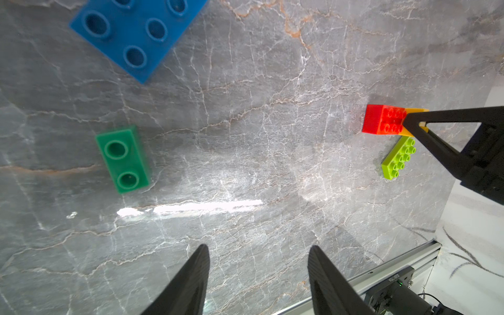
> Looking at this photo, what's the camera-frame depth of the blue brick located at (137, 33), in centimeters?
roughly 8.2cm
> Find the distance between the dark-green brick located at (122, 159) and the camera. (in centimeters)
roughly 9.2cm
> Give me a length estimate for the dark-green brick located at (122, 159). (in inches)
roughly 1.2in
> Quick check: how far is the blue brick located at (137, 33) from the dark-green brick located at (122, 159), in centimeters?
roughly 5.8cm
